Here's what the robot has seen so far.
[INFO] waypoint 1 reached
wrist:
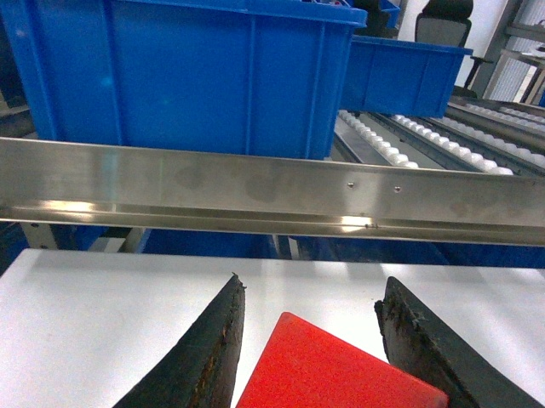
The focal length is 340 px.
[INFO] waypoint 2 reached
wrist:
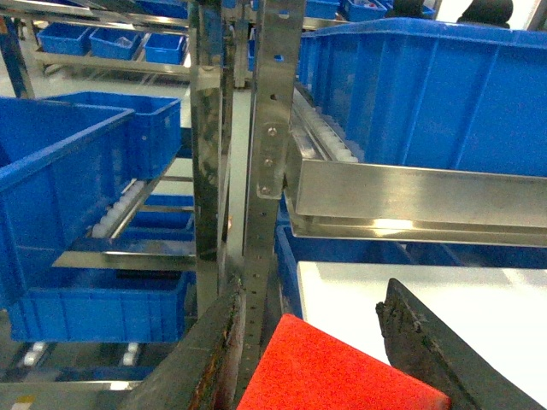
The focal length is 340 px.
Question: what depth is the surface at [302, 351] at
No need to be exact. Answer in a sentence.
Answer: The distance between the lens and the surface at [302, 351] is 3 in.

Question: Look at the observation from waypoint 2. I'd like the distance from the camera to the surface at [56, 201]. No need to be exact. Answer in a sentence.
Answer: The distance from the camera to the surface at [56, 201] comes out to 20 in.

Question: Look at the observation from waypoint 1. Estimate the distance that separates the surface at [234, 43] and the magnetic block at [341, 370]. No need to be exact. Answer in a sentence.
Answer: The real-world distance between the surface at [234, 43] and the magnetic block at [341, 370] is approximately 13 in.

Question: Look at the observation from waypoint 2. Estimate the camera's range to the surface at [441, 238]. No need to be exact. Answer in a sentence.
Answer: The z-distance from the camera to the surface at [441, 238] is 18 in.

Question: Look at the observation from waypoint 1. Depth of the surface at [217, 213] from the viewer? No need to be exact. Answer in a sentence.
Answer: Looking through the camera, the surface at [217, 213] is about 16 in away.

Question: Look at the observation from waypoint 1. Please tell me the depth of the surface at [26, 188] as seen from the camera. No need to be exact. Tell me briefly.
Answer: The surface at [26, 188] sits 15 in from the camera.

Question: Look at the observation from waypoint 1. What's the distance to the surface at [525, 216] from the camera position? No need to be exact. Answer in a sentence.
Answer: The distance from the camera to the surface at [525, 216] comes out to 18 in.

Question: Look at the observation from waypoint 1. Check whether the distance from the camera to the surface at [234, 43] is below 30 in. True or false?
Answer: True

